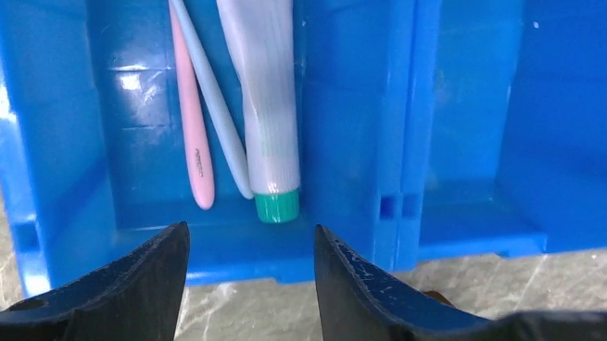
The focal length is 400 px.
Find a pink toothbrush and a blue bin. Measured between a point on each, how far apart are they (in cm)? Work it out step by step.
Pink toothbrush: pixel (195, 137), depth ≈ 24.5 cm
Blue bin: pixel (479, 63), depth ≈ 27.3 cm
Difference in the image plane ≈ 19.8 cm
Depth difference = 27.3 - 24.5 = 2.8 cm
Straight-line distance = √(difference in the image plane² + depth difference²) = √(19.8² + 2.8²) = 20.0 cm
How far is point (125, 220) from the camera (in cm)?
26.1
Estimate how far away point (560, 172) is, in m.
0.249
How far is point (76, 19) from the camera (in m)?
0.208
